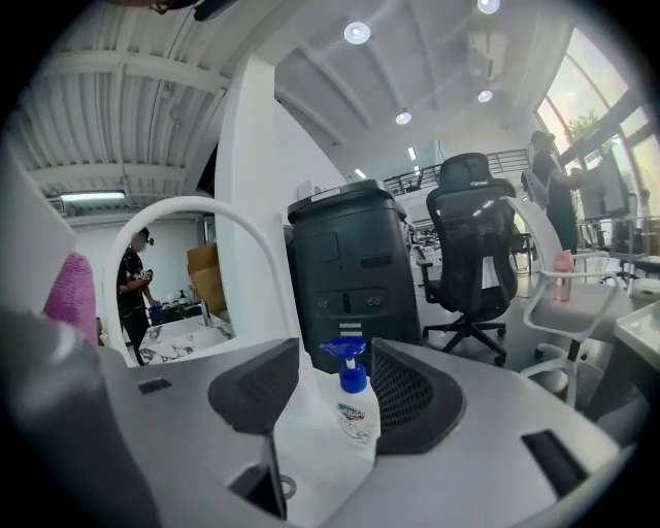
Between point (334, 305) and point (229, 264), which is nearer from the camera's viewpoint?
point (229, 264)

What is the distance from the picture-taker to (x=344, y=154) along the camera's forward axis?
17.040ft

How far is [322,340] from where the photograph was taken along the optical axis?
27.02 inches

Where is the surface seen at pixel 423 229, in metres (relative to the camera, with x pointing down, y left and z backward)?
(-1.109, -3.007, -4.625)

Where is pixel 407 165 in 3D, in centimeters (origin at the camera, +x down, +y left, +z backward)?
(-347.4, -270.7, -468.1)

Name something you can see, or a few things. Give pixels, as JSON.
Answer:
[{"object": "dispenser", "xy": [356, 408]}]

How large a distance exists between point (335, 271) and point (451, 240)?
0.591 m

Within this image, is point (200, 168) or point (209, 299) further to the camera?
point (200, 168)

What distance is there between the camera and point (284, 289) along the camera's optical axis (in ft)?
0.671

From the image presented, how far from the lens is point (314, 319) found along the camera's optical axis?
709 millimetres

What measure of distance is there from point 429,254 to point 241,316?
5.404m

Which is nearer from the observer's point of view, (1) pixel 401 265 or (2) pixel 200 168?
(1) pixel 401 265

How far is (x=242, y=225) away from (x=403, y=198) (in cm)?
569.1

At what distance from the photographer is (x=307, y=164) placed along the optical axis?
7.340 ft

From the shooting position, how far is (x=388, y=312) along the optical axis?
1.964 feet

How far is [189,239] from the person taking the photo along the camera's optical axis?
8.666 ft

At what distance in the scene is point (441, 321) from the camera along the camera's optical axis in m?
1.096

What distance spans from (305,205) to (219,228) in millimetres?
400
